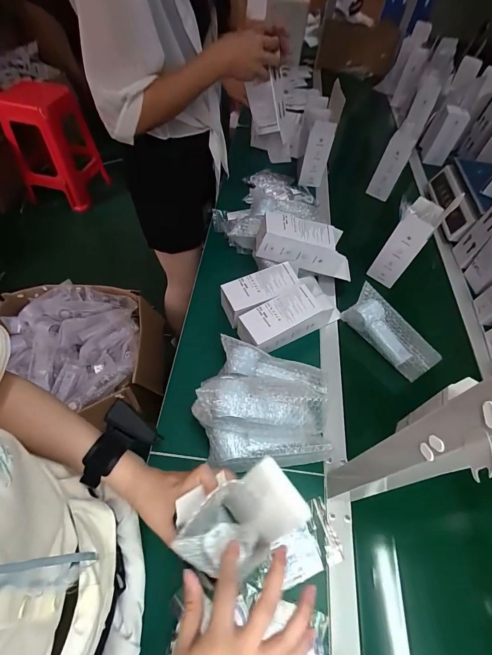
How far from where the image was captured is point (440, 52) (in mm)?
1169

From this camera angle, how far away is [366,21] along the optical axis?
1.41 meters

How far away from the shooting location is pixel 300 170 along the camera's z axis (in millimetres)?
1021

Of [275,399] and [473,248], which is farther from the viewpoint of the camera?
[473,248]

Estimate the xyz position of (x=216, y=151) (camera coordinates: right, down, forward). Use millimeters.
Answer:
(-74, -440, 800)

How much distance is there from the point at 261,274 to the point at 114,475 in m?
0.46

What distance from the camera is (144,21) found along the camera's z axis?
54.7 cm

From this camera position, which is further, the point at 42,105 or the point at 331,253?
the point at 42,105

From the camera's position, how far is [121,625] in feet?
1.26

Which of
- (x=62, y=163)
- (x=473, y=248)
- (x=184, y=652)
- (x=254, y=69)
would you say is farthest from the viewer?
(x=62, y=163)

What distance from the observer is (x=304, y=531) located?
49.3cm

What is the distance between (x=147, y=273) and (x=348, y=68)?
4.765ft

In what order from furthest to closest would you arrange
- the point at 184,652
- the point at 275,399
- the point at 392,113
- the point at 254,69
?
the point at 392,113 > the point at 254,69 > the point at 275,399 > the point at 184,652

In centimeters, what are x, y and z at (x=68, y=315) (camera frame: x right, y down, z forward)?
(-59.9, -4.0, 108.3)

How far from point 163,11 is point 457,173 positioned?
2.820ft

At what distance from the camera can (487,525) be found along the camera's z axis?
673 millimetres

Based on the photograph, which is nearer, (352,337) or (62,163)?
(352,337)

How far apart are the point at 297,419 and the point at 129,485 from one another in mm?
256

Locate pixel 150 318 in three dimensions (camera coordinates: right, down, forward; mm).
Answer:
(-349, -32, 1173)

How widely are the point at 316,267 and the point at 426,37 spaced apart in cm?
126.3

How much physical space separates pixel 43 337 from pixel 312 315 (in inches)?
34.01

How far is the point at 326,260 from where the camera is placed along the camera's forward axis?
71.7 cm

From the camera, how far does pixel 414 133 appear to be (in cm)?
83.4
